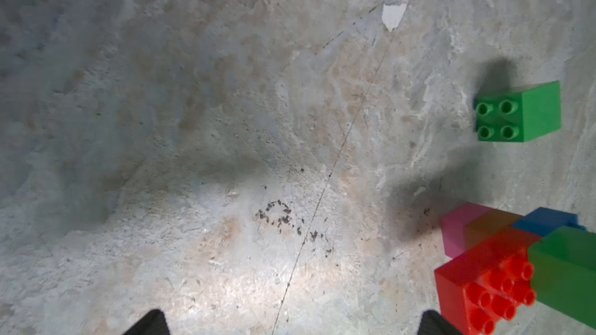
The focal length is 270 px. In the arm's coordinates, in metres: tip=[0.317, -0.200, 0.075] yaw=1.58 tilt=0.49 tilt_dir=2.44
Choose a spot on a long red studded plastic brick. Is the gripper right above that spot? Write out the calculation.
Long red studded plastic brick: pixel (483, 280)
Spot straight below the gripper: (255, 246)
Gap right in the image: about 0.110 m
Gap up in the image: about -0.010 m
Image right, in the arm's axes = (cos(yaw), sin(yaw)) = (cos(1.58), sin(1.58)) = (-0.009, 1.000)
Image up, in the arm's axes = (-sin(yaw), cos(yaw)) = (-1.000, -0.009)
Move = gap right * image right + gap up * image up = 0.110 * (-0.009, 1.000) + (-0.010) * (-1.000, -0.009) = (0.009, 0.110) m
Target = tip + move = (0.317, -0.200) + (0.009, 0.110) = (0.326, -0.090) m
Distance to move = sqrt(0.009^2 + 0.110^2) = 0.110 m
Lined up (within 0.02 m)? 0.110 >= 0.02, so no
